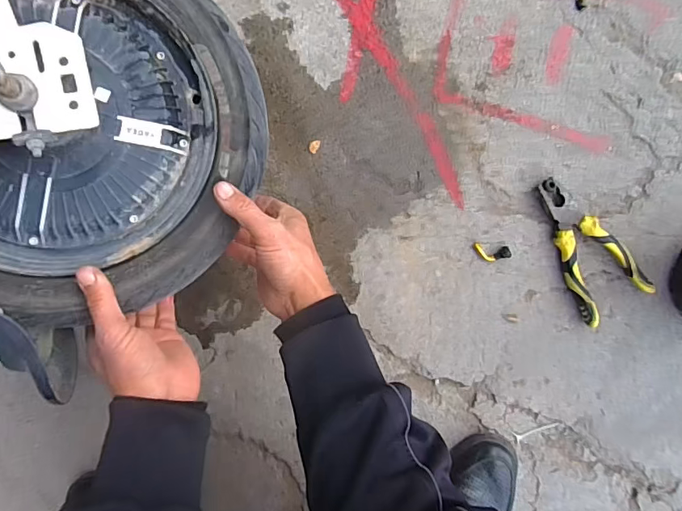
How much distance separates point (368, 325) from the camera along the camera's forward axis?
23.89 inches

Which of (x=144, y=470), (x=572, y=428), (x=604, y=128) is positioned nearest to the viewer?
(x=144, y=470)

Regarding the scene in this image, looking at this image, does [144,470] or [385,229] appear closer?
[144,470]

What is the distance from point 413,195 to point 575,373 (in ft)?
1.045

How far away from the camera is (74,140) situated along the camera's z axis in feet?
1.255

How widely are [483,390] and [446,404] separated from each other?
0.174 feet

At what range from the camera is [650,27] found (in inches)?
21.22

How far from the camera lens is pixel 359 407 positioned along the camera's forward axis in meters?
0.359

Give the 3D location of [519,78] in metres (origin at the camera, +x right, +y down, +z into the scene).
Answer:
(0.218, -0.215, 0.547)

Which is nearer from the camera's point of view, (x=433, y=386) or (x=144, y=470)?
(x=144, y=470)

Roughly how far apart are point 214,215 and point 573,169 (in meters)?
0.436

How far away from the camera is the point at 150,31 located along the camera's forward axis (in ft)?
1.361

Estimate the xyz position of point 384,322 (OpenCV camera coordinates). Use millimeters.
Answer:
(57, 87, 603)

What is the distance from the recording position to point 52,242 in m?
0.393

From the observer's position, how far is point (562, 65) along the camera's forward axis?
54.4 cm

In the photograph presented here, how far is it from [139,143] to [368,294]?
328 millimetres

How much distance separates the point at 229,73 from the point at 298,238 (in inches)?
6.63

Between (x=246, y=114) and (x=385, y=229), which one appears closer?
(x=246, y=114)

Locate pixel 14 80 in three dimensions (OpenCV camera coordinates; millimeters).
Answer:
(-223, -120, 307)

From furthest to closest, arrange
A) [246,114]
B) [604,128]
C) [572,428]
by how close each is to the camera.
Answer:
[572,428]
[604,128]
[246,114]

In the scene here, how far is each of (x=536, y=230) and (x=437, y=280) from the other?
0.457 ft

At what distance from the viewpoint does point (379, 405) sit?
358mm

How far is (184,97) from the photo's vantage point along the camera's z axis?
1.365ft
